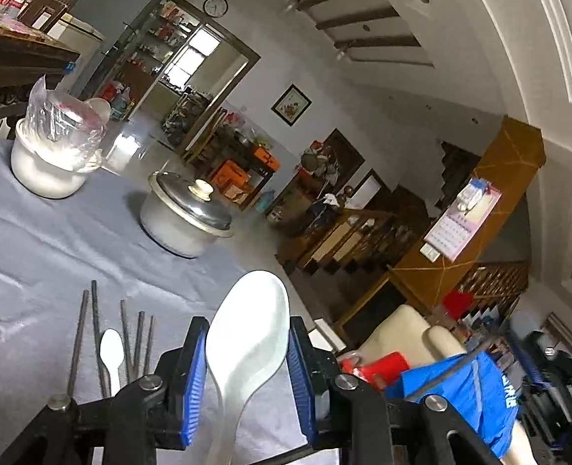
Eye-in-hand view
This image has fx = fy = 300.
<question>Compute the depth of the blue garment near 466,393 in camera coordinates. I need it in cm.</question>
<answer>109 centimeters</answer>
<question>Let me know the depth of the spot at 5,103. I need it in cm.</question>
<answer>43 centimeters</answer>
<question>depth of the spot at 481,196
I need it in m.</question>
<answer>2.04 meters</answer>
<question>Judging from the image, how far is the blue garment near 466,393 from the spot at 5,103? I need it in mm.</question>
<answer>1958 millimeters</answer>
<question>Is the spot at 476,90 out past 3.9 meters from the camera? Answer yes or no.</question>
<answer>no</answer>
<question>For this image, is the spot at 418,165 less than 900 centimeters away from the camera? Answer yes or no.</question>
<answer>yes</answer>
